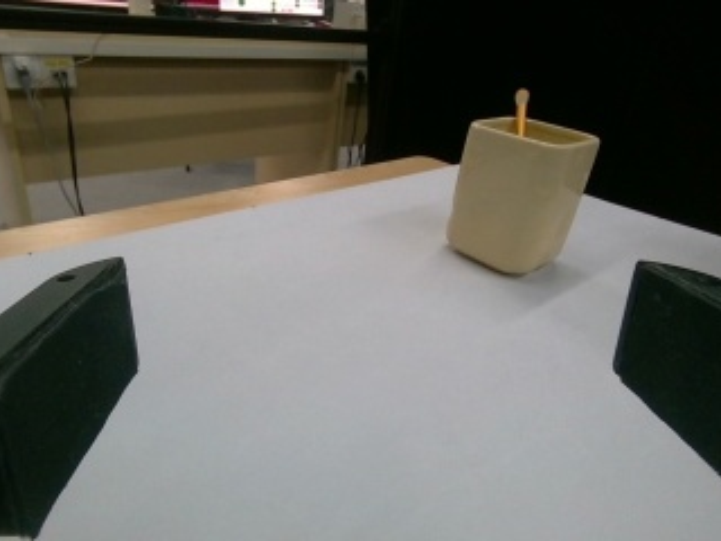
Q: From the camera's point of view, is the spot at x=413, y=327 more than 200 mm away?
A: Yes.
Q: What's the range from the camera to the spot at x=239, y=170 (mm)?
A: Maybe 2639 mm.
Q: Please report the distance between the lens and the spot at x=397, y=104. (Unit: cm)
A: 161.3 cm.
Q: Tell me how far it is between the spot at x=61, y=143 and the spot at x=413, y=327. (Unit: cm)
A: That's roughly 144.0 cm.
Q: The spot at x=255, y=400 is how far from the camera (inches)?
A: Looks like 9.9 in.
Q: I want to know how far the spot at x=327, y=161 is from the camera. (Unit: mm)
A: 2067 mm from the camera.
